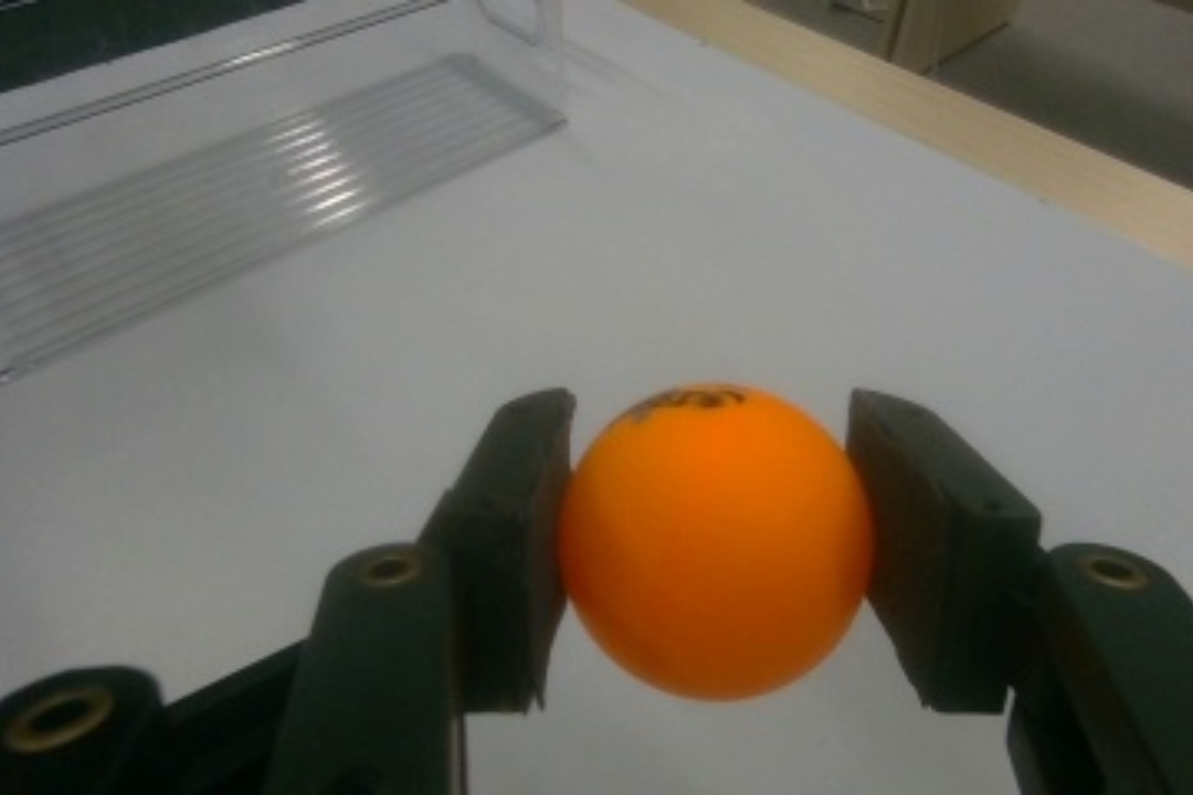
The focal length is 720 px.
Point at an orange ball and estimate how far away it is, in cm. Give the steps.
Position in the image: (717, 515)
Edge pixels: (715, 385), (715, 697)
Size in the image = 697 - 385 = 312 px
True size ~ 3.3 cm
Distance = focal length * true size / size in the image = 720 * 3.3 / 312 = 7.6 cm
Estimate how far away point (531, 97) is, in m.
0.347
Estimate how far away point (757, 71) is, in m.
0.380
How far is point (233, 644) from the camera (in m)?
0.186
